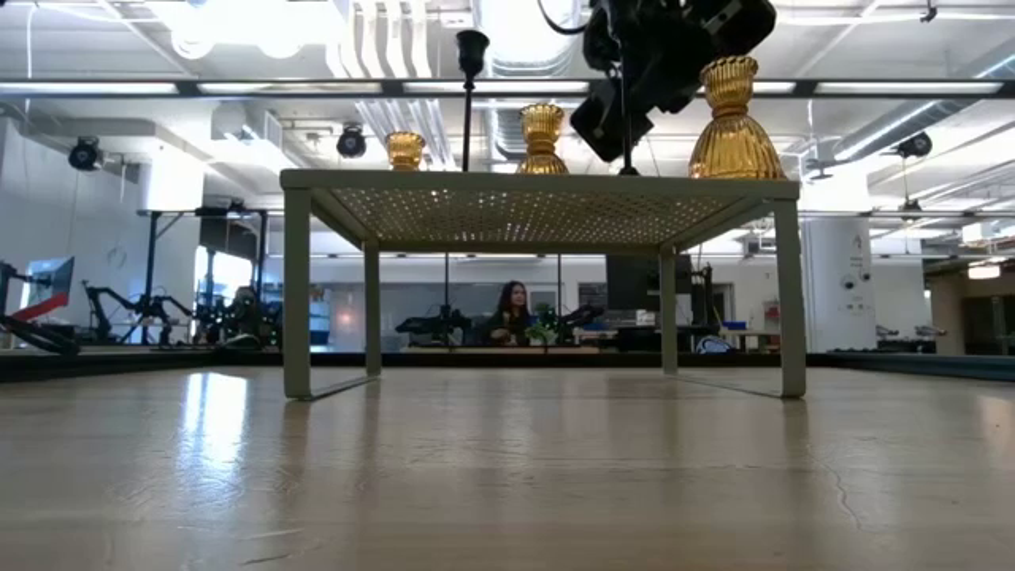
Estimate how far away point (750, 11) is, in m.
0.392
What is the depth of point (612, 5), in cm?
43.8
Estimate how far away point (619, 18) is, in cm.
44.5
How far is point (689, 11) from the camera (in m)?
0.497
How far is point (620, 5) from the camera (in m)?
0.437
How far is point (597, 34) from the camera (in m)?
0.461
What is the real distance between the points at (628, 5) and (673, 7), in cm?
11.3
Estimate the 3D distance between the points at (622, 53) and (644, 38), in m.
0.023
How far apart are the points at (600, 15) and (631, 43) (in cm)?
3.8
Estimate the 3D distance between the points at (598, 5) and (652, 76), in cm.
11.3
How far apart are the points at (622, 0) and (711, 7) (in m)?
0.073
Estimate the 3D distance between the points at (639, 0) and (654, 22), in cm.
2.2
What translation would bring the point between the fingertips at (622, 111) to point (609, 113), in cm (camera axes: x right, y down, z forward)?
-0.6, -0.6, 2.1
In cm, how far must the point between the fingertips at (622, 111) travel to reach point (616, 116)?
2.6
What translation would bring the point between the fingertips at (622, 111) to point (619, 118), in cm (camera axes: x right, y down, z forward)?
0.3, -0.4, 2.7
